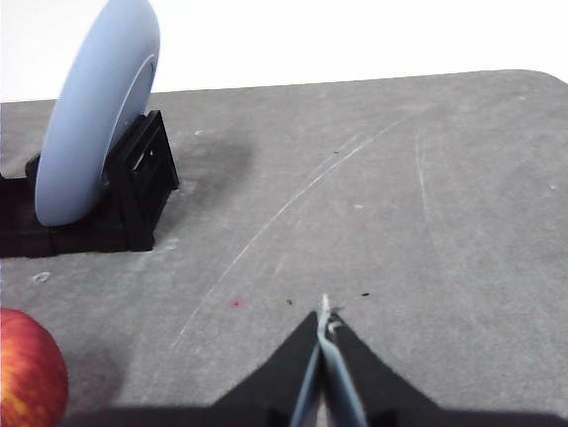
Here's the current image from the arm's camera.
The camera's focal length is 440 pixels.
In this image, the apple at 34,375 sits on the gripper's left.
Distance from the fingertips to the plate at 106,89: twenty-three centimetres.
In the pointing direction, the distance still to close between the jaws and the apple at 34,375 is five centimetres.
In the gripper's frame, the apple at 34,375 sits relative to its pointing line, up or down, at six centimetres down.
